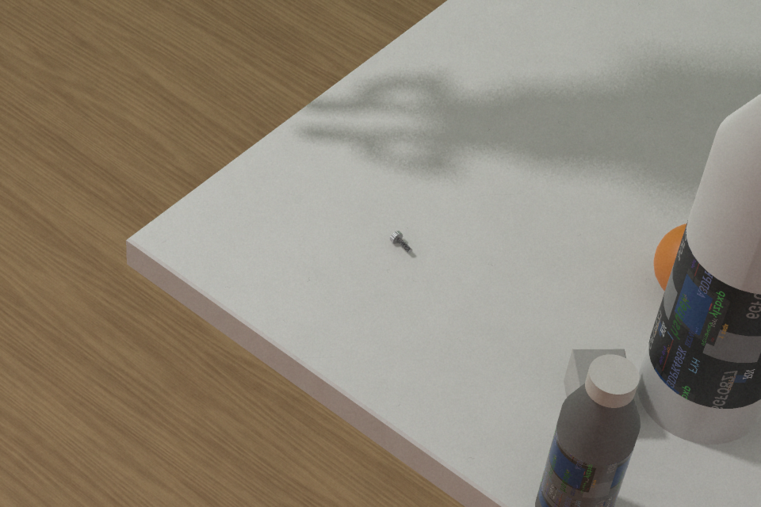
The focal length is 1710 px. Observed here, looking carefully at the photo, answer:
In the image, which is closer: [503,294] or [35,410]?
[503,294]

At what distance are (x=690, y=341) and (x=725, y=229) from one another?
104 mm

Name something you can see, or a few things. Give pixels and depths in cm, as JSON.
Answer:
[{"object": "bottle", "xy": [593, 438], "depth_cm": 101.9}]

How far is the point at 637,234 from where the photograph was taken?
1.285m

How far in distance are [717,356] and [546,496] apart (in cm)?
14.1

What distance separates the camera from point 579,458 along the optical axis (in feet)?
3.387

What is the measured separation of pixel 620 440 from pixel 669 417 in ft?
0.461

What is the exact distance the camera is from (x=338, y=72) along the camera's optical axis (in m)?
2.471

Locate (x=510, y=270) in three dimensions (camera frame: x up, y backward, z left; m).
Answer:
(-0.012, -1.248, -0.095)

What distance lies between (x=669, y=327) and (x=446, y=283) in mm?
188

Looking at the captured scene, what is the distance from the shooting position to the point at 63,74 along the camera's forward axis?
95.08 inches

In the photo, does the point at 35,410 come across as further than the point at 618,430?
Yes

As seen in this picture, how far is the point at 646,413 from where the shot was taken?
1171 mm

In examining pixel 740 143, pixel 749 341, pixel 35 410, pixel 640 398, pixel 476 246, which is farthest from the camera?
pixel 35 410

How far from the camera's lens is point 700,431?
114.7 cm

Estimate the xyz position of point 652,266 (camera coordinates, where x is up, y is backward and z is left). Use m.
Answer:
(-0.010, -1.264, -0.201)

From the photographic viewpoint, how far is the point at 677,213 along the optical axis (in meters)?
1.303

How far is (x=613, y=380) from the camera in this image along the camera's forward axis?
3.290ft
